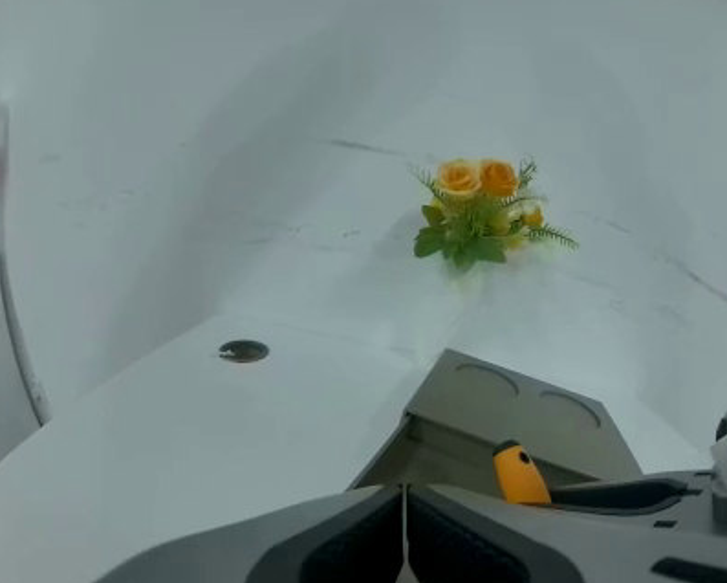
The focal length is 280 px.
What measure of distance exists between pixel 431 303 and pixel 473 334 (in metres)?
0.116

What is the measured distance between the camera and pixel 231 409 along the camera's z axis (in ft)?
0.816

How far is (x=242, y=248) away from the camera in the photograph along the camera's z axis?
44.3cm

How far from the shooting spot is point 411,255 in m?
0.418

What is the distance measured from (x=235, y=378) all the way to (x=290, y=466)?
0.145 metres

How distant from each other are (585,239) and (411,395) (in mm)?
385

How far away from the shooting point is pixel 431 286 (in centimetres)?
42.0

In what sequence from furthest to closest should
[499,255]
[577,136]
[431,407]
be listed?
[577,136] → [499,255] → [431,407]

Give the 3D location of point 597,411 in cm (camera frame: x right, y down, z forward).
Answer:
(28.2, 13.3, 24.0)

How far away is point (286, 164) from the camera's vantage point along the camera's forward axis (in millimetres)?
414

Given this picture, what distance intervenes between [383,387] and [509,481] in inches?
8.47

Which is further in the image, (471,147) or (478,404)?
(471,147)

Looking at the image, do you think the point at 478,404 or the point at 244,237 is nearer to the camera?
the point at 478,404

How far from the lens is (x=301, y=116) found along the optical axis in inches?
15.67

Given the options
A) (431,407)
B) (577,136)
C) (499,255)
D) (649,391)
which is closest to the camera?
(431,407)

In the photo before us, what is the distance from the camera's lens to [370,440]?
0.769ft

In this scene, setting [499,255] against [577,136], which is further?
[577,136]

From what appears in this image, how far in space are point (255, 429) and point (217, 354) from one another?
153 mm

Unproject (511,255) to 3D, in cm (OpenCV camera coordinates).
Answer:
(22.9, -6.4, 40.2)

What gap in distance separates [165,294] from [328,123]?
39.7 cm

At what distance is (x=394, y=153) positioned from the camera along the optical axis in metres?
0.396

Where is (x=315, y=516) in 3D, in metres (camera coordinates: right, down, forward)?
(-0.017, 0.069, 0.069)

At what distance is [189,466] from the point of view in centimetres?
17.5
